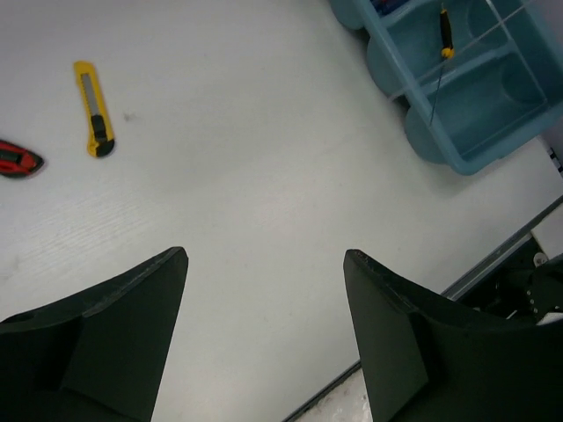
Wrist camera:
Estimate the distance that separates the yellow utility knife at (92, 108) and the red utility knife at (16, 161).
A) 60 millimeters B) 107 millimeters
B)
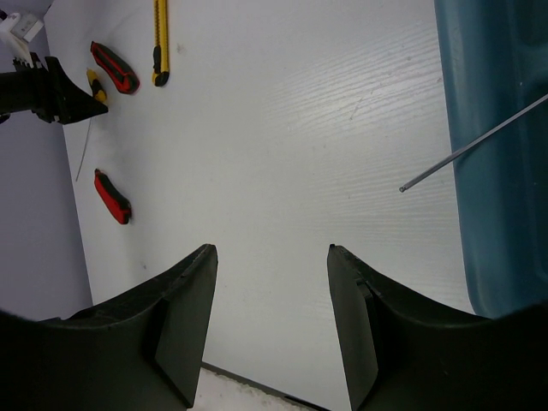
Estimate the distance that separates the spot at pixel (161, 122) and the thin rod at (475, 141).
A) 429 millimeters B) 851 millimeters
A)
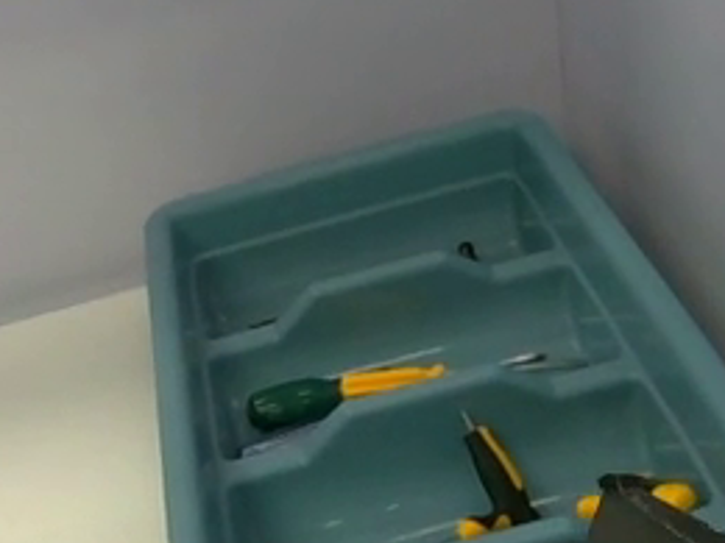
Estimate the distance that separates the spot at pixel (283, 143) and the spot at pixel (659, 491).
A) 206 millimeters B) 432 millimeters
B)
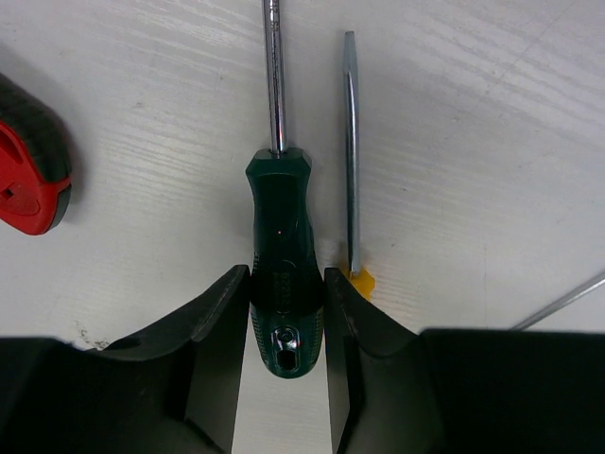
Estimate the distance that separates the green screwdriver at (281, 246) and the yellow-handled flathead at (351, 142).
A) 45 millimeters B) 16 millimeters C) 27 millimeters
A)
